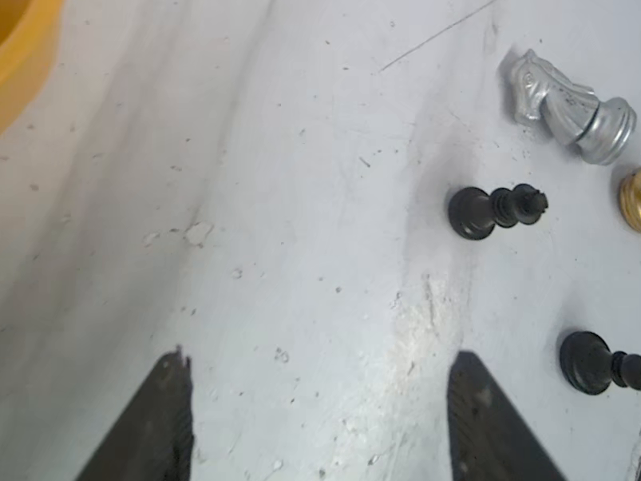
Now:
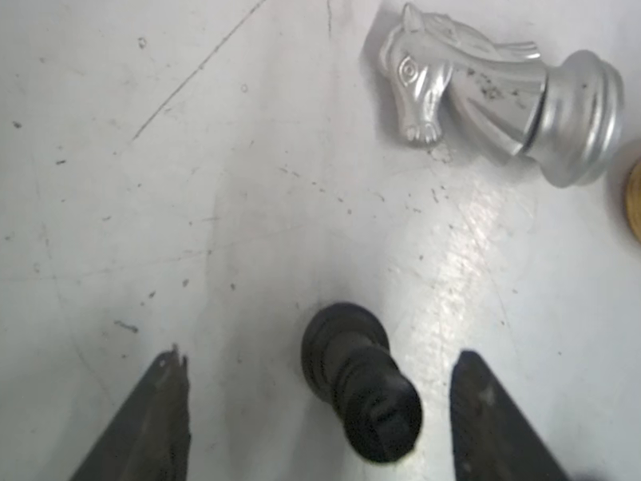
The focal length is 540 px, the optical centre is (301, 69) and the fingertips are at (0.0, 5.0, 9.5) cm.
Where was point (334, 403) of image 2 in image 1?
[464, 236]
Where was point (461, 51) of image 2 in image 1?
[555, 80]
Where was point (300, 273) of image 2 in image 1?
[452, 168]
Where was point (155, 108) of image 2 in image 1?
[394, 58]
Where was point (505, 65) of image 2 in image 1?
[577, 93]
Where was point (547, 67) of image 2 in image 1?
[598, 101]
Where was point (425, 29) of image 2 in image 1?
[538, 64]
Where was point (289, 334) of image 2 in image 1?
[442, 197]
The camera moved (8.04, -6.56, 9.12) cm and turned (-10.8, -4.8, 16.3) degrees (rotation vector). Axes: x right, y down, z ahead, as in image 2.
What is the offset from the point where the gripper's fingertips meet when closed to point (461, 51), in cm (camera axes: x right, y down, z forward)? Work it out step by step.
Same point in image 1: (555, 80)
Lens distortion: small
Without the rotation = (555, 80) rotated by (10.8, 4.8, -16.3) degrees = (597, -108)
Parallax in y = -108 − 51 = -159 px
Pixels from centre = -108 − 69 = -177 px
Depth = (focal length × move down − pixels from centre × move ahead) ÷ parallax = (540 × (-6.56) − (-177) × 9.12) ÷ (-159) = (-3542.4 − (-1614.24)) ÷ (-159) = -1928.16 ÷ (-159) = 12.1 cm
Right of the camera = (x − centre x) × depth ÷ focal length = (461 − 301) × 12.1 ÷ 540 = 3.6 cm
Down from the camera = (y − centre y) × depth ÷ focal length = (51 − 69) × 12.1 ÷ 540 = -0.4 cm
From the fingertips = (right, down, depth) − fingertips = (3.6, -0.4, 12.1) − (0.0, 5.0, 9.5) = (3.6, -5.4, 2.6) cm
Between the fingers? no
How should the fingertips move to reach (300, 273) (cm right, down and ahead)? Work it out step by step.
Same point in image 1: (452, 168)
Lens distortion: small
Without the rotation = (452, 168) rotated by (10.8, 4.8, -16.3) degrees = (508, 14)
Parallax in y = 14 − 273 = -259 px
Pixels from centre = 14 − 69 = -55 px
Depth = (focal length × move down − pixels from centre × move ahead) ÷ parallax = (540 × (-6.56) − (-55) × 9.12) ÷ (-259) = (-3542.4 − (-501.6)) ÷ (-259) = -3040.8 ÷ (-259) = 11.7 cm
Right of the camera ≈ 0.0 cm
Down from the camera ≈ 4.2 cm
From the fingertips = (right, down, depth) − fingertips = (0.0, 4.2, 11.7) − (0.0, 5.0, 9.5) = (0.0, -0.8, 2.2) cm
Between the fingers? no
